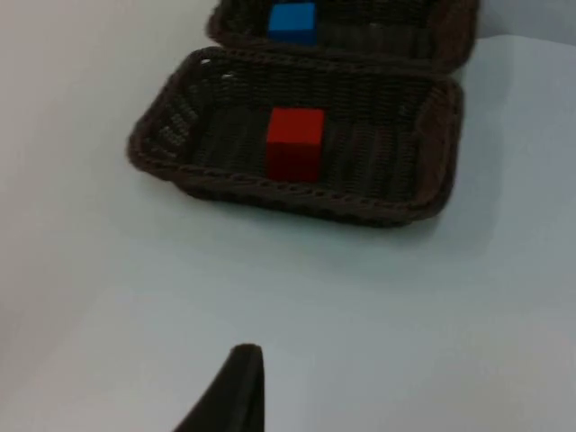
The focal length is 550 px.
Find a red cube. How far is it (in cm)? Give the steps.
Pixel: (297, 128)
Opposite edges: (268, 142), (320, 147)
Apparent size = sqrt((320 - 268)^2 + (147 - 142)^2) = 52 px
True size: about 4.8 cm
Distance from the camera = focal length * true size / apparent size = 550 * 4.8 / 52 = 50.8 cm
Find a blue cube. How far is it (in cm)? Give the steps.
Pixel: (292, 20)
Opposite edges: (269, 23), (315, 23)
Apparent size = 315 - 269 = 46 px
True size: about 5.2 cm
Distance from the camera = focal length * true size / apparent size = 550 * 5.2 / 46 = 62.2 cm
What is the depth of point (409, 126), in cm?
57.4
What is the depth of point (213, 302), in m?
0.463
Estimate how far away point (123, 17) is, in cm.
78.2
